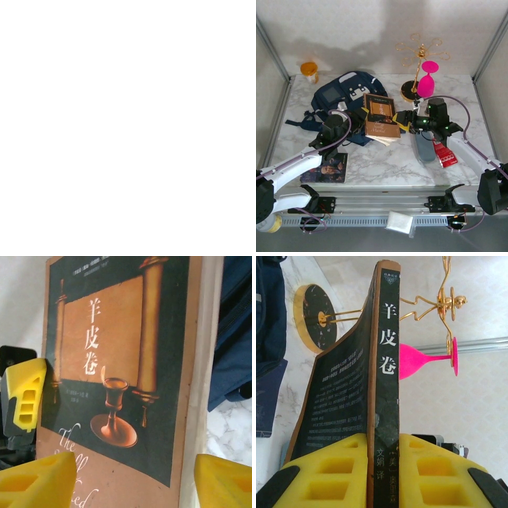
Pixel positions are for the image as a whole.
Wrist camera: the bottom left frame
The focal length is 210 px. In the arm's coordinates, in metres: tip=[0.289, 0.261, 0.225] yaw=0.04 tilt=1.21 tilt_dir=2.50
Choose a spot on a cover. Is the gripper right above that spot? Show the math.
Cover: pixel (118, 361)
Spot straight below the gripper: (153, 461)
Offset right in the picture ≈ -0.016 m
Offset up in the picture ≈ 0.053 m
Picture right, in the arm's axes = (cos(yaw), sin(yaw)) = (cos(0.04), sin(0.04)) = (0.999, 0.040)
Picture up, in the arm's axes = (-sin(yaw), cos(yaw)) = (-0.040, 0.999)
Move = offset right × picture right + offset up × picture up = -0.016 × (0.999, 0.040) + 0.053 × (-0.040, 0.999) = (-0.018, 0.052) m
Goal = tip + move = (0.289, 0.261) + (-0.018, 0.052) = (0.271, 0.313) m
Length of the move = √((-0.018)² + 0.052²) = 0.055 m
Lined up (within 0.02 m)? 0.055 ≥ 0.02, so no
